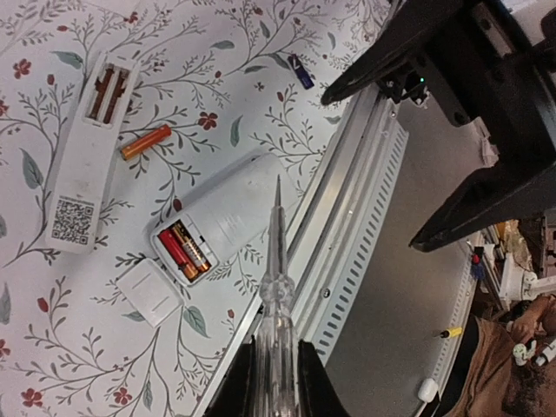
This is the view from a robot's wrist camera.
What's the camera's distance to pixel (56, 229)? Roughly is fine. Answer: About 0.16 m.
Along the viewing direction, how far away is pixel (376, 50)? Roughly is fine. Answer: About 0.10 m.
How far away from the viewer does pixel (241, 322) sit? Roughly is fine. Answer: About 0.25 m.
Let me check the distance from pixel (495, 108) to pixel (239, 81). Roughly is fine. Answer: About 0.22 m.
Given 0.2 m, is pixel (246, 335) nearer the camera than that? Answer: No.
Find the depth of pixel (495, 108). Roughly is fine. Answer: About 0.12 m.
